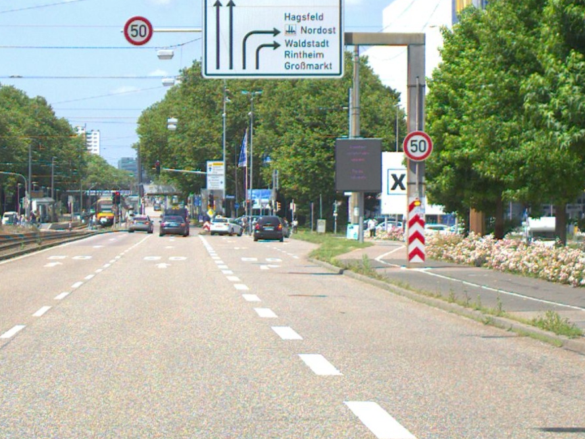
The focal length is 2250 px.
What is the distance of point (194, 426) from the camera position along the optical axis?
48.0 feet

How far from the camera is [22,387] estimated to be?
57.2 feet

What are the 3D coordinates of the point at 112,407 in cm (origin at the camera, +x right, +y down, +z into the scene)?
(-127, 131, 1587)

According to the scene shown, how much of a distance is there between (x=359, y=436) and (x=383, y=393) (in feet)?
10.6

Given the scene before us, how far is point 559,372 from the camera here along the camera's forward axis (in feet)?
66.3

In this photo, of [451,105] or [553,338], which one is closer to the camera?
[553,338]

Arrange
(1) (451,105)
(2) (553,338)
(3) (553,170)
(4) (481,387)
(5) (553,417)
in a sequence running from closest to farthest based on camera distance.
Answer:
(5) (553,417) < (4) (481,387) < (2) (553,338) < (3) (553,170) < (1) (451,105)

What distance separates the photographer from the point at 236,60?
183ft

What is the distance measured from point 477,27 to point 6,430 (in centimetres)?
5269

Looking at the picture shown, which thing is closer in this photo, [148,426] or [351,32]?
[148,426]

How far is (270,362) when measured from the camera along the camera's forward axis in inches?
809

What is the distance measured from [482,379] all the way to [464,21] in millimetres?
47561

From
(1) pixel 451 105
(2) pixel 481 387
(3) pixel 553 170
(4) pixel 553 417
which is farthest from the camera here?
(1) pixel 451 105

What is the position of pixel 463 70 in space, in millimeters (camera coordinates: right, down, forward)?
(4974, -4303, 66036)

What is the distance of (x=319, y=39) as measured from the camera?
2203 inches

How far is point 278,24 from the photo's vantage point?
55862 millimetres

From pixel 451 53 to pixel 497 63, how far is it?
9025 millimetres

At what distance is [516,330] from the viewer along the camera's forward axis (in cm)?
2711

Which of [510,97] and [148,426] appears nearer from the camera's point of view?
[148,426]

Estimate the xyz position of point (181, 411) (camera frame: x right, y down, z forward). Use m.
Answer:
(-0.77, 1.33, 15.74)

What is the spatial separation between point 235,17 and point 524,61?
7.22 metres

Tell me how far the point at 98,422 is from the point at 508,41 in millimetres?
51160

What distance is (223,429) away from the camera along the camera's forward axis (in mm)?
14466
